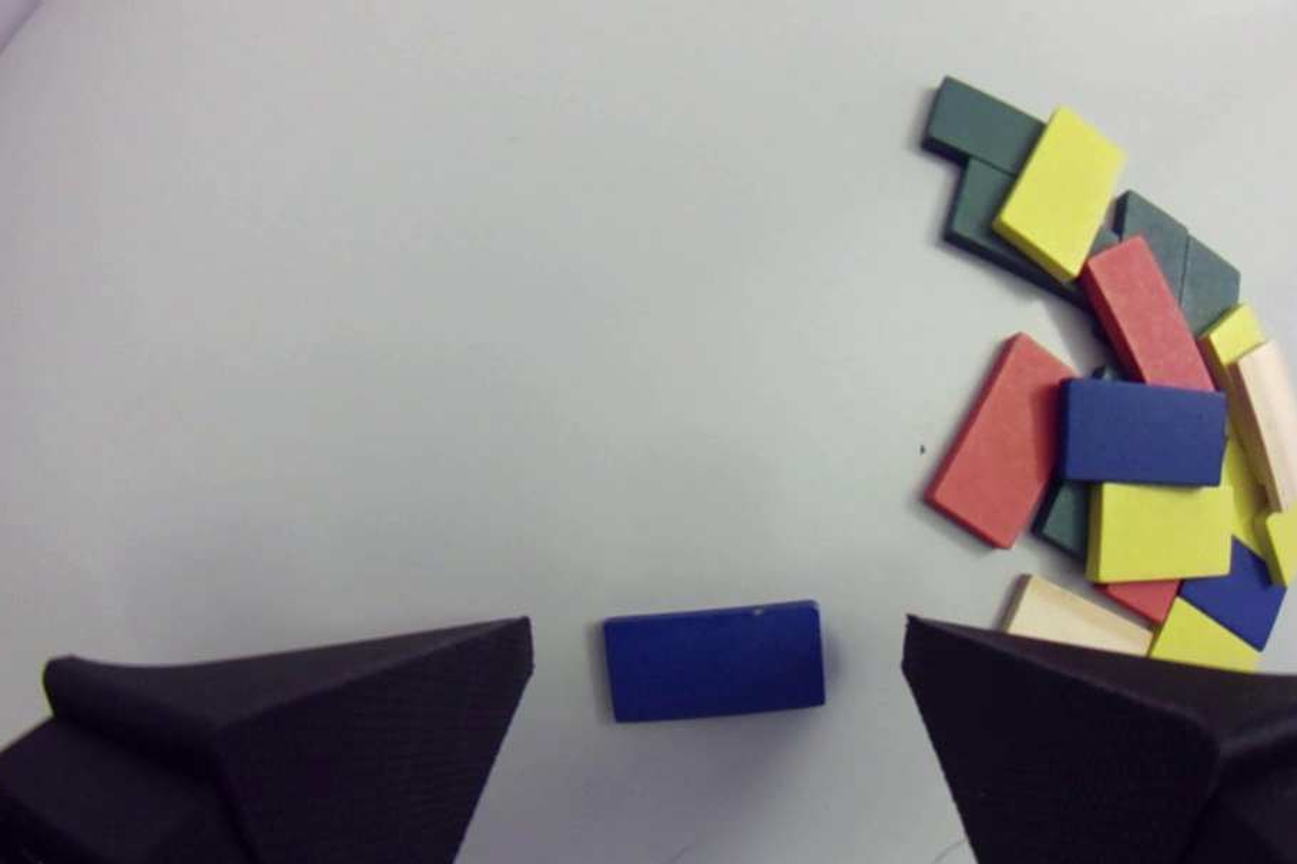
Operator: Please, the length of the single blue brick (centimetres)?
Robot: 4.2 centimeters
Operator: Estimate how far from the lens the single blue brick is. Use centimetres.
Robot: 12.3 centimeters
